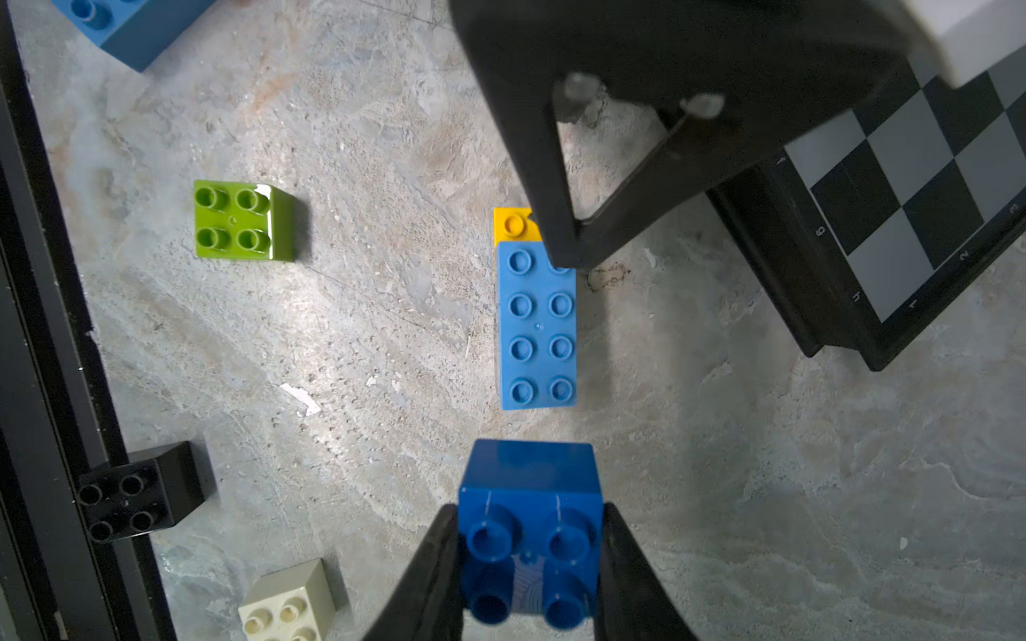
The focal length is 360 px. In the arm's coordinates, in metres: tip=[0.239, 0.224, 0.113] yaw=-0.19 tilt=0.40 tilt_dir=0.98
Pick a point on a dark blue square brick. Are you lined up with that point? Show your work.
Dark blue square brick: pixel (529, 533)
Where the gripper would land: (525, 522)
Gap right in the picture ~ -0.003 m
Gap up in the picture ~ 0.009 m (measured in the arm's xy plane; from this camera angle, the point appears below the landing spot)
Picture right, in the arm's axes = (cos(yaw), sin(yaw)) = (cos(-0.19), sin(-0.19)) = (0.982, -0.189)
Picture up, in the arm's axes = (-sin(yaw), cos(yaw)) = (0.189, 0.982)
Move = gap right * picture right + gap up * picture up = -0.003 * (0.982, -0.189) + 0.009 * (0.189, 0.982) = (-0.001, 0.009) m
Goal = tip + move = (0.239, 0.224) + (-0.001, 0.009) = (0.238, 0.233) m
Length of the move = sqrt((-0.001)**2 + 0.009**2) = 0.009 m
Lined up (within 0.02 m)? 0.009 < 0.02, so yes
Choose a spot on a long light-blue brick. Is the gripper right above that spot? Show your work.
Long light-blue brick: pixel (536, 327)
Where the gripper would land: (525, 522)
Gap right in the picture ~ 0.012 m
Gap up in the picture ~ 0.042 m
Picture right, in the arm's axes = (cos(yaw), sin(yaw)) = (cos(-0.19), sin(-0.19)) = (0.982, -0.189)
Picture up, in the arm's axes = (-sin(yaw), cos(yaw)) = (0.189, 0.982)
Move = gap right * picture right + gap up * picture up = 0.012 * (0.982, -0.189) + 0.042 * (0.189, 0.982) = (0.020, 0.039) m
Goal = tip + move = (0.239, 0.224) + (0.020, 0.039) = (0.259, 0.263) m
Length of the move = sqrt(0.020**2 + 0.039**2) = 0.044 m
Lined up (within 0.02 m)? 0.044 >= 0.02, so no
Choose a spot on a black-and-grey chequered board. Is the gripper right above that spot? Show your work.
Black-and-grey chequered board: pixel (916, 194)
Where the gripper would land: (525, 522)
Gap right in the picture ~ 0.222 m
Gap up in the picture ~ 0.103 m
Picture right, in the arm's axes = (cos(yaw), sin(yaw)) = (cos(-0.19), sin(-0.19)) = (0.982, -0.189)
Picture up, in the arm's axes = (-sin(yaw), cos(yaw)) = (0.189, 0.982)
Move = gap right * picture right + gap up * picture up = 0.222 * (0.982, -0.189) + 0.103 * (0.189, 0.982) = (0.237, 0.059) m
Goal = tip + move = (0.239, 0.224) + (0.237, 0.059) = (0.476, 0.283) m
Length of the move = sqrt(0.237**2 + 0.059**2) = 0.244 m
Lined up (within 0.02 m)? 0.244 >= 0.02, so no
